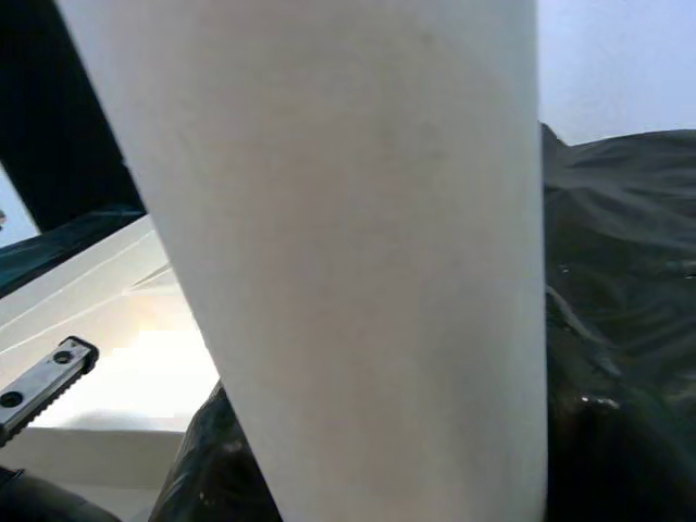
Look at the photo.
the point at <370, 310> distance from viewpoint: 0.06 metres
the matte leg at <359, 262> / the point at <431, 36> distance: 0.03 metres
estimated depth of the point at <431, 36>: 0.05 metres
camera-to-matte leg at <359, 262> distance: 0.06 metres
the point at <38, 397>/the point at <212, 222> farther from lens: the point at <38, 397>
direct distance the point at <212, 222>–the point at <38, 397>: 0.13 metres
